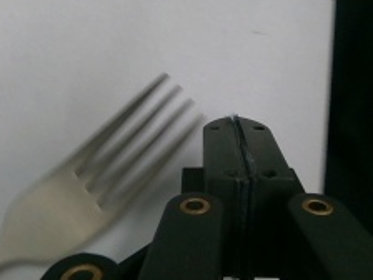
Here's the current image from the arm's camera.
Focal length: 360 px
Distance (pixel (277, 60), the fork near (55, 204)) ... 3.7 inches
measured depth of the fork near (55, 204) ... 4.1 inches
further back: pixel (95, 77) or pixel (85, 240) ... pixel (95, 77)
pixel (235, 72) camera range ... 5.3 inches
